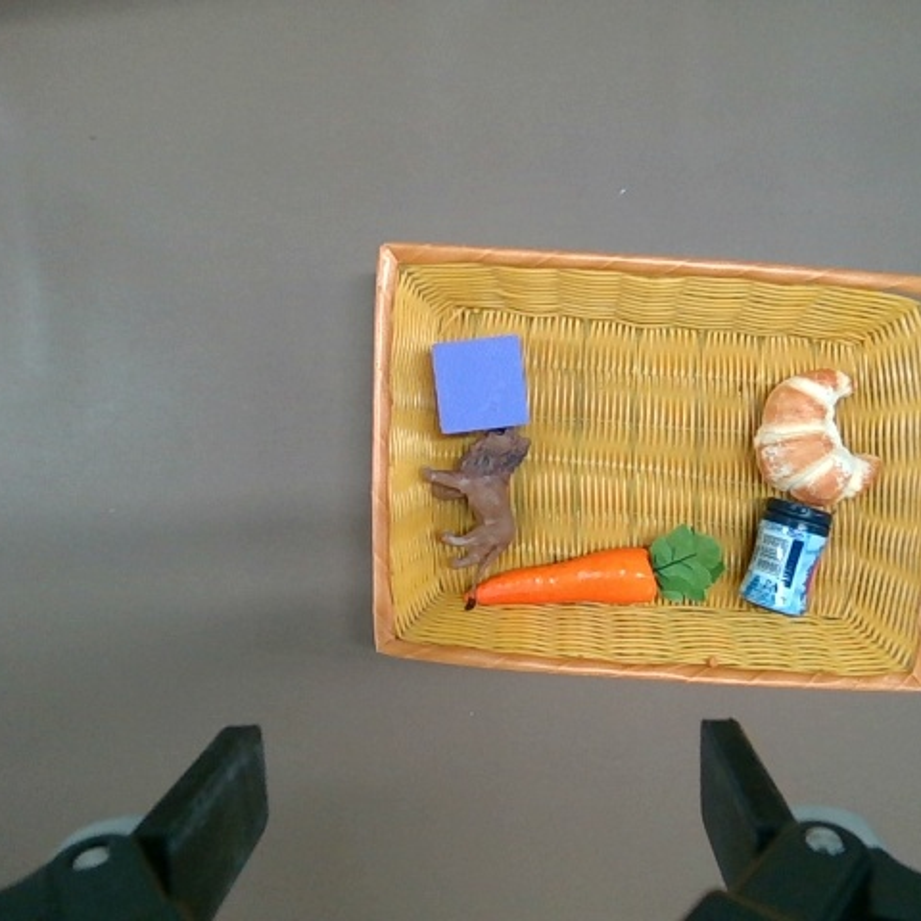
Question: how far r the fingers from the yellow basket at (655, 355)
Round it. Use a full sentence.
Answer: The Euclidean distance from the gripper fingertips to the yellow basket at (655, 355) is 43 centimeters.

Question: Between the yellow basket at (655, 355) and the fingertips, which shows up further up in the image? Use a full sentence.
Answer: In the image, the yellow basket at (655, 355) appears further up.

